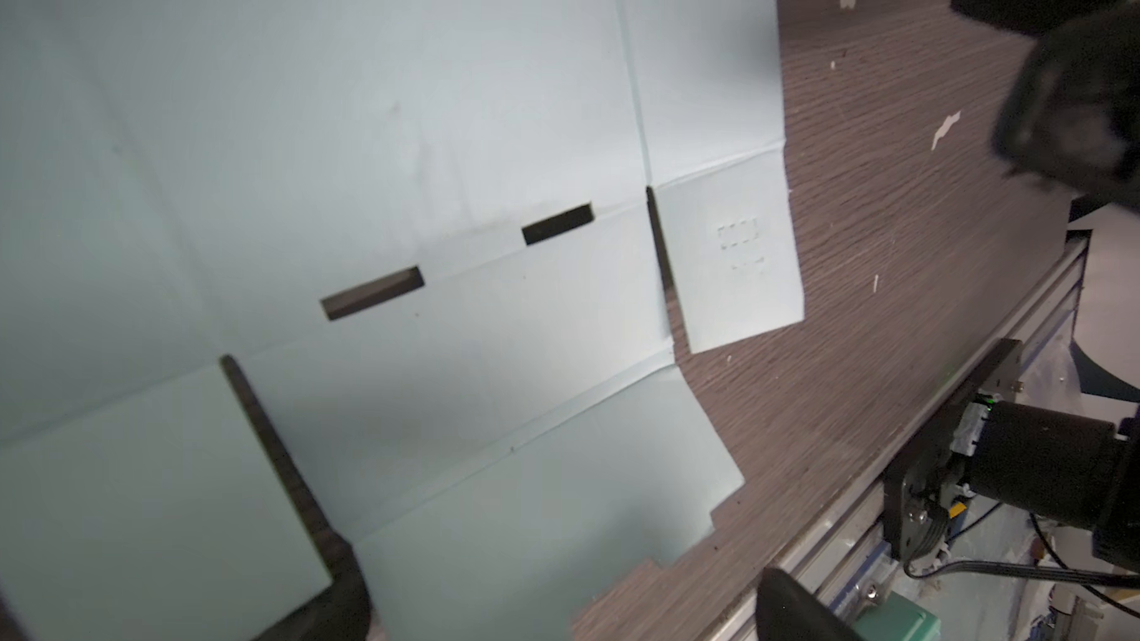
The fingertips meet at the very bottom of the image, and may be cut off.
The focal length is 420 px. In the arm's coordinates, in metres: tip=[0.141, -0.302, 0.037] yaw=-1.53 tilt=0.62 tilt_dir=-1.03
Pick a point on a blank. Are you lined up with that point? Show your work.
Blank: at (396, 194)
Spot straight below the gripper: (500, 535)
Offset right in the picture ≈ -0.023 m
Offset up in the picture ≈ 0.083 m
Picture right, in the arm's axes = (cos(yaw), sin(yaw)) = (cos(-1.53), sin(-1.53)) = (0.041, -0.999)
Picture up, in the arm's axes = (-sin(yaw), cos(yaw)) = (0.999, 0.041)
Move = offset right × picture right + offset up × picture up = -0.023 × (0.041, -0.999) + 0.083 × (0.999, 0.041) = (0.082, 0.026) m
Goal = tip + move = (0.141, -0.302) + (0.082, 0.026) = (0.223, -0.276) m
Distance to move = √(0.082² + 0.026²) = 0.086 m
Lined up (within 0.02 m)? 0.086 ≥ 0.02, so no
